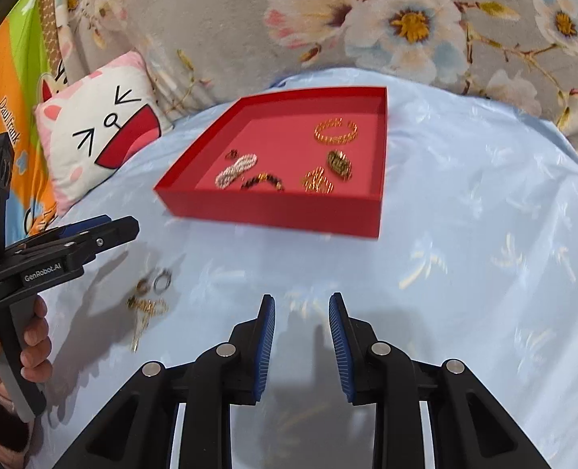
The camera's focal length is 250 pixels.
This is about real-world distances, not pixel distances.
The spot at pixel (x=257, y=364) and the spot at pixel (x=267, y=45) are 52.4 centimeters apart.
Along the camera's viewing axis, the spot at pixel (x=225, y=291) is 19.7 centimeters out.
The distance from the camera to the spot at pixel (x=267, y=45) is 38.8 centimeters.
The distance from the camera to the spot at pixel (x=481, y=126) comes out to 25.4 centimeters.
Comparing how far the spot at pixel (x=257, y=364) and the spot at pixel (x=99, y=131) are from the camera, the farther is the spot at pixel (x=99, y=131).
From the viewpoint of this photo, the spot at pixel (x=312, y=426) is 11.4 centimeters away.
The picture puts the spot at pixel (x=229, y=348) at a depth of 7.6 centimeters.
